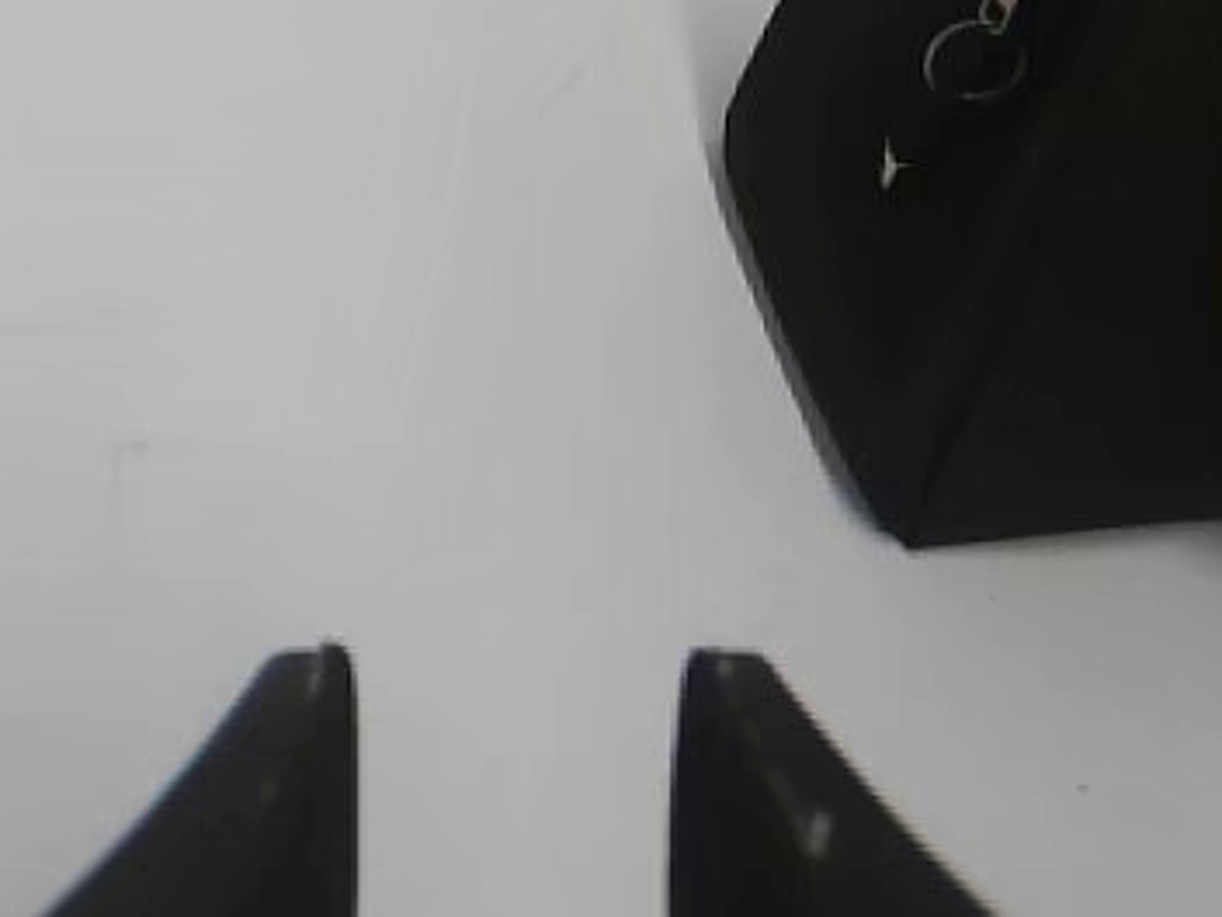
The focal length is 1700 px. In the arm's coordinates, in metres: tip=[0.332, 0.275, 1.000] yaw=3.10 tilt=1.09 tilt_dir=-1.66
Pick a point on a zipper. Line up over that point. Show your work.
Zipper: pixel (1005, 5)
Going straight down, the gripper lands: below the image
Offset right in the image ≈ 0.114 m
Offset up in the image ≈ 0.236 m
Image right, in the arm's axes = (cos(yaw), sin(yaw)) = (cos(3.10), sin(3.10)) = (-0.999, 0.042)
Image up, in the arm's axes = (-sin(yaw), cos(yaw)) = (-0.042, -0.999)
Move = offset right · image right + offset up · image up = 0.114 · (-0.999, 0.042) + 0.236 · (-0.042, -0.999) = (-0.124, -0.231) m
Target = tip + move = (0.332, 0.275) + (-0.124, -0.231) = (0.208, 0.044) m
Length of the move = √((-0.124)² + (-0.231)²) = 0.262 m
Lined up to begin with (within 0.02 m)? 0.262 ≥ 0.02, so no
